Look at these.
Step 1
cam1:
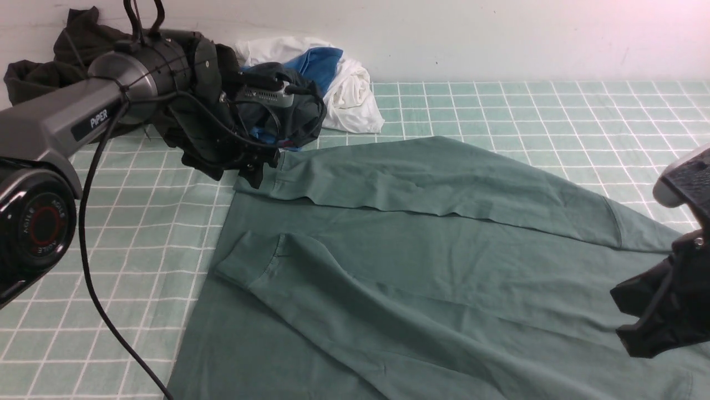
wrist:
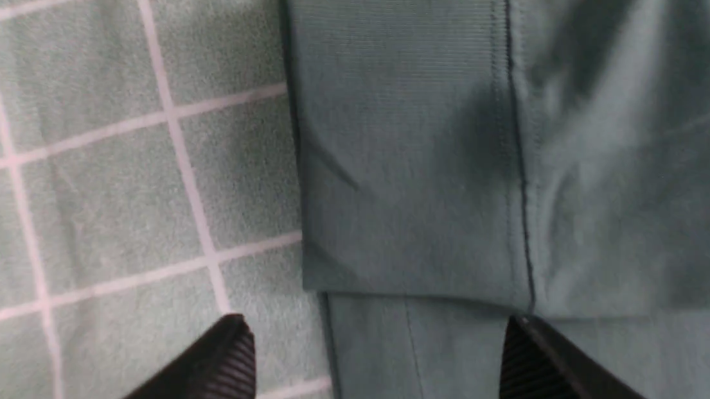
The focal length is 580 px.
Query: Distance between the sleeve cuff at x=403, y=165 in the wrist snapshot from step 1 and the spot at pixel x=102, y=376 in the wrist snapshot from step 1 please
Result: Somewhere around 96 mm.
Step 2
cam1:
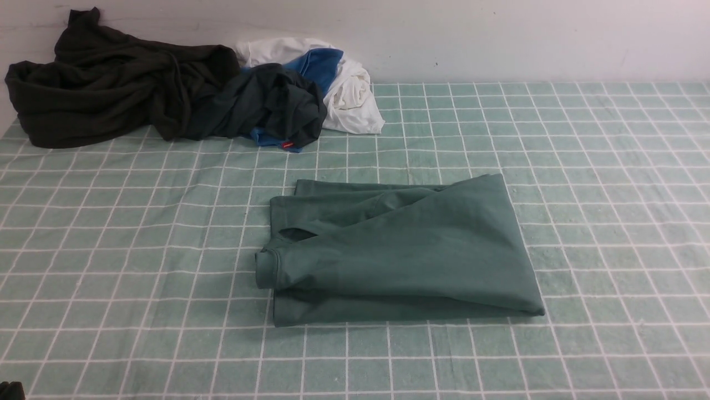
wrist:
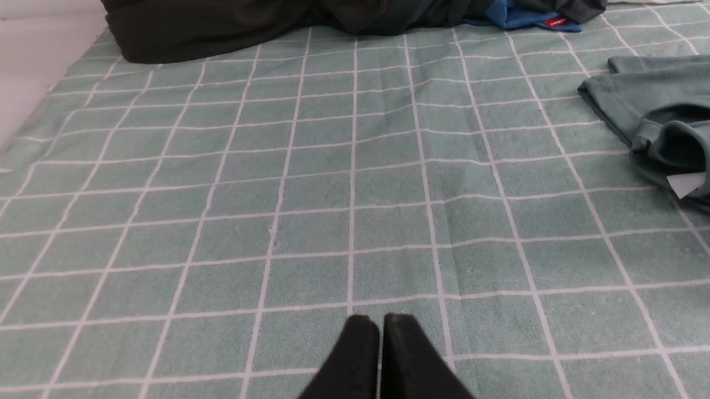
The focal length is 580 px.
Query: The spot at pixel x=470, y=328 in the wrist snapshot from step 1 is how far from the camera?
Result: Looks like 151 mm.
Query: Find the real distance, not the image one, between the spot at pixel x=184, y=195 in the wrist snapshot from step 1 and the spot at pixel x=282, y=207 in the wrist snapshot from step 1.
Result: Somewhere around 26 mm.
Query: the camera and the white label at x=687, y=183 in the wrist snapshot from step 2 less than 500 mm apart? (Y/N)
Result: Y
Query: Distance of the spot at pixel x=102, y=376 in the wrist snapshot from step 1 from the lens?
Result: Somewhere near 154 mm.
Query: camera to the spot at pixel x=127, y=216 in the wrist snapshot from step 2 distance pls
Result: Roughly 381 mm.
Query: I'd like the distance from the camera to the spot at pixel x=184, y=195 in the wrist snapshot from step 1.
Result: The depth is 155 mm.
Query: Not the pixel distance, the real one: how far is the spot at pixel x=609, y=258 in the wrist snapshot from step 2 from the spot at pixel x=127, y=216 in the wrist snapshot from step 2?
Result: 293 mm
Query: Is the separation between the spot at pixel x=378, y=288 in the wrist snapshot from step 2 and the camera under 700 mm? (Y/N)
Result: Y
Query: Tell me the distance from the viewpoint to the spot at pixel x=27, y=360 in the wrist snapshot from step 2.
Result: 294 mm, roughly.
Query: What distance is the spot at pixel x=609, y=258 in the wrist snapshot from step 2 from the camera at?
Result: 307 mm from the camera.
